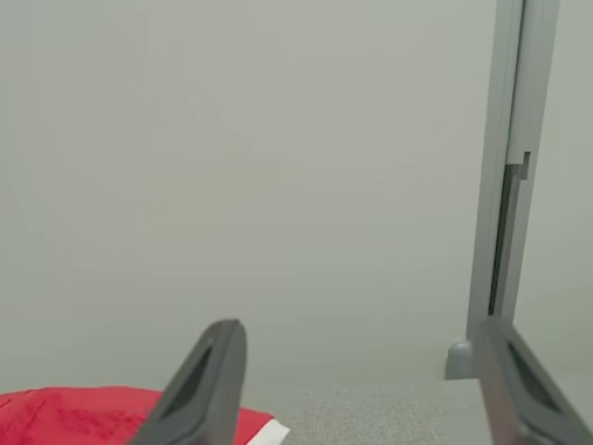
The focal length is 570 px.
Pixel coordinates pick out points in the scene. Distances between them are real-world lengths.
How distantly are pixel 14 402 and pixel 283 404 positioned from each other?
0.179 m

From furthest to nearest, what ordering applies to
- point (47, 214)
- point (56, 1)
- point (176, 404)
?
point (47, 214)
point (56, 1)
point (176, 404)

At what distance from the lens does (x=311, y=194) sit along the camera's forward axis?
70.0cm

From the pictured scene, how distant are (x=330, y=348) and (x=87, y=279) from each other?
314mm

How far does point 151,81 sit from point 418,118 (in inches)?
11.73

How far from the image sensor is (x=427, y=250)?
2.363 feet

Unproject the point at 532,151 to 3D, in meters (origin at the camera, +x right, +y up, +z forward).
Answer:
(0.288, 0.087, 0.685)

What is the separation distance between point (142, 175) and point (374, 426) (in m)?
0.429

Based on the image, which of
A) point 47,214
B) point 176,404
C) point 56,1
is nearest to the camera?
point 176,404

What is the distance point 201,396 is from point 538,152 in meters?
0.686

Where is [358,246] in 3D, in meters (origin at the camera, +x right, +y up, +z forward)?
(0.078, -0.031, 0.718)

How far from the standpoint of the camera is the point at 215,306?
73.8cm

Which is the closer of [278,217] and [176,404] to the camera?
[176,404]

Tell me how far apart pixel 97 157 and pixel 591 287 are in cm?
64.0

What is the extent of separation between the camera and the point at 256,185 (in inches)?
27.45

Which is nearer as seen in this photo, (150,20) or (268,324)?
(150,20)

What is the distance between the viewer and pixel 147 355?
759 mm

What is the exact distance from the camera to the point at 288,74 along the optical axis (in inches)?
26.12

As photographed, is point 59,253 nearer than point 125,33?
No

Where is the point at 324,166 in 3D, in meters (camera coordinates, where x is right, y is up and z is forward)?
(0.034, 0.064, 0.692)

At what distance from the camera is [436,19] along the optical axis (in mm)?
648

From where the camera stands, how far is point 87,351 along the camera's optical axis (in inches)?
29.83

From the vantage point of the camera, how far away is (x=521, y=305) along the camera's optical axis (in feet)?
2.418
